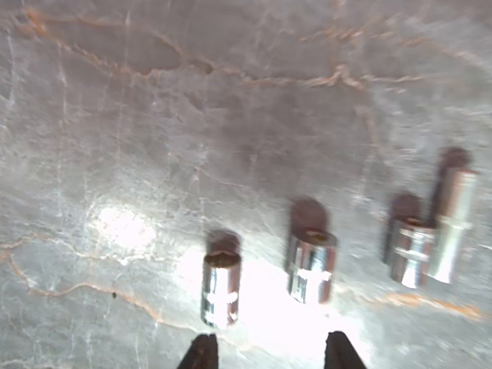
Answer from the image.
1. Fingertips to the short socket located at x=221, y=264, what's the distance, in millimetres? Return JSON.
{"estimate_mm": 50}
